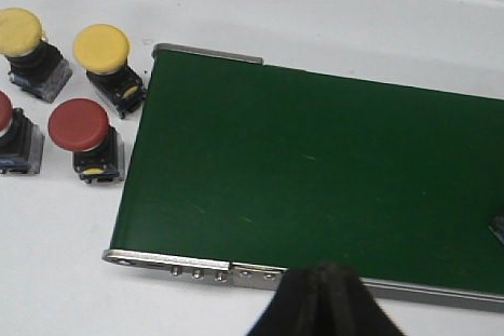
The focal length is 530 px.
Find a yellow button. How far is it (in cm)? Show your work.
Location: (100, 45)
Edges: (73, 48), (128, 48)
Apparent size = 128 − 73 = 55 px
Actual size ≈ 3.6 cm
Depth = focal length × actual size ÷ apparent size = 530 × 3.6 ÷ 55 = 34.7 cm
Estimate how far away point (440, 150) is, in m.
0.383
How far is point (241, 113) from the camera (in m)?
0.375
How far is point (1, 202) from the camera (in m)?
0.401
